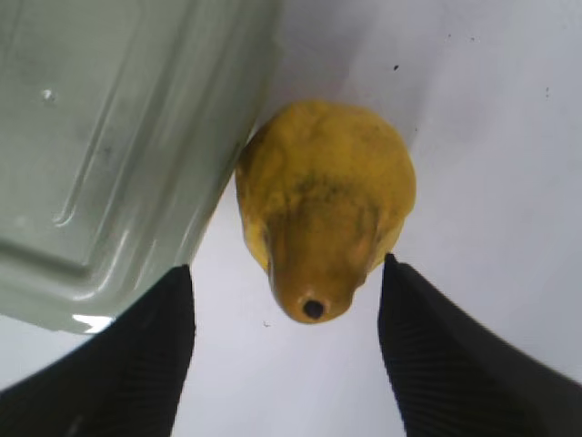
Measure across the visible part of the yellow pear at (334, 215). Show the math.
Actual span ≈ 6.5 cm
Edges: (244, 149), (385, 253)
Span in pixels = √((385 - 244)² + (253 - 149)²) = 175 px
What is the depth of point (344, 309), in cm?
13.1
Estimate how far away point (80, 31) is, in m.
0.177
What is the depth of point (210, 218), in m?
0.208
